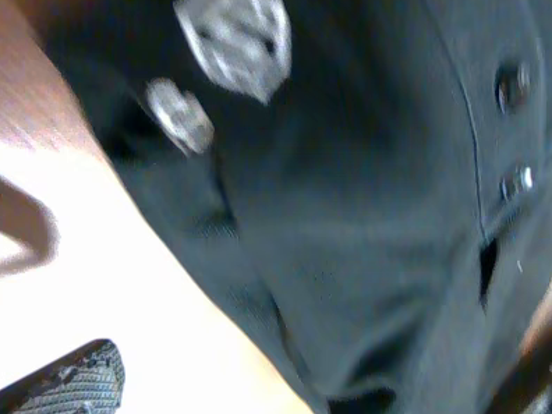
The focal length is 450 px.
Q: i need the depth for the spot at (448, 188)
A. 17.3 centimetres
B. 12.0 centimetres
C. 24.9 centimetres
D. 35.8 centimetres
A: B
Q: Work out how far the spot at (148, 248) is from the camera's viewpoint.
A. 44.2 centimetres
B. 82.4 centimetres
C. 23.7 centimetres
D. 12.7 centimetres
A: D
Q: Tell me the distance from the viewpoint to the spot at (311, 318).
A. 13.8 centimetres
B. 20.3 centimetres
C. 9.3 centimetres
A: A
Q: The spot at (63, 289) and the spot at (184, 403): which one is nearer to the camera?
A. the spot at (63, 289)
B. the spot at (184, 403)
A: A
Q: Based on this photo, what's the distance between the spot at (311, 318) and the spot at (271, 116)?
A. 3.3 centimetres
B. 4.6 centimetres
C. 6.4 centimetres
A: C
